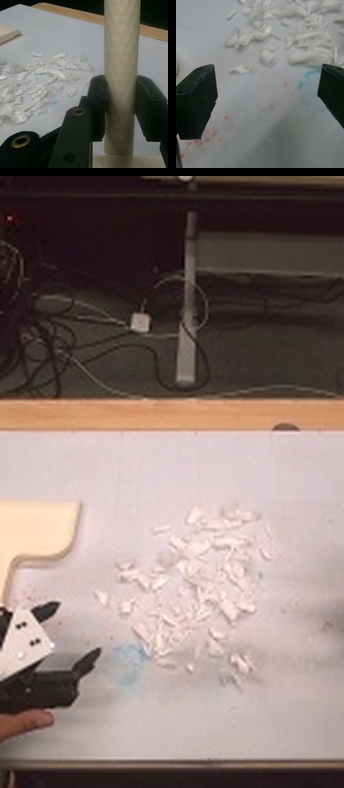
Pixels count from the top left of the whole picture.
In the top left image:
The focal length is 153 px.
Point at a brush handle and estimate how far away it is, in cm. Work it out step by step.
Location: (122, 70)
Opposite edges: (105, 77), (136, 77)
Size in pixels = 136 − 105 = 31 px
True size ≈ 1.9 cm
Distance from the camera = focal length × true size / size in pixels = 153 × 1.9 / 31 = 9.4 cm
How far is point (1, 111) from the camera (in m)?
0.236
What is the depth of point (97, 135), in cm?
7.9
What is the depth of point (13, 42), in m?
0.385
